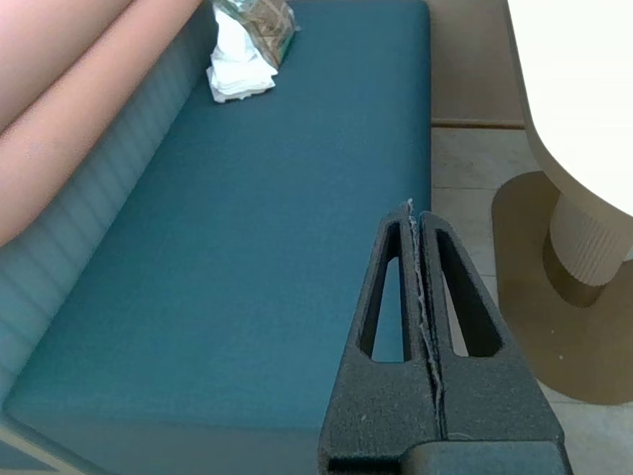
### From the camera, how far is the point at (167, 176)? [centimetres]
89.8 cm.

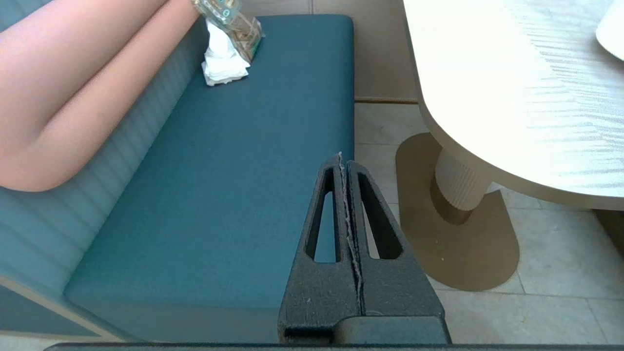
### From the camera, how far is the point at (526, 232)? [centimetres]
110.3 cm.

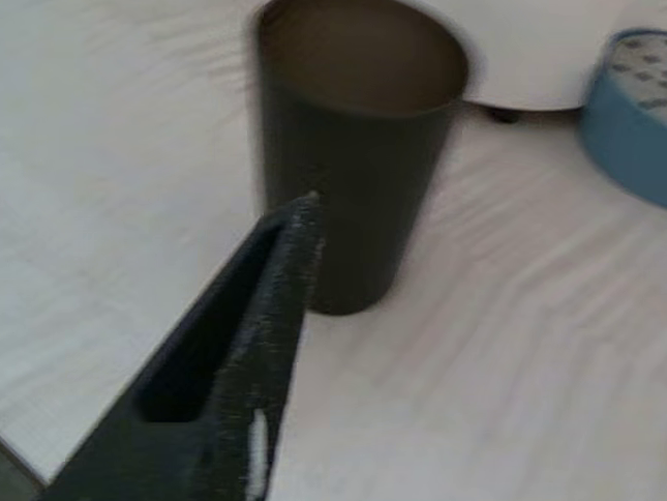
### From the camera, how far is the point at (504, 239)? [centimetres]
34.2 cm.

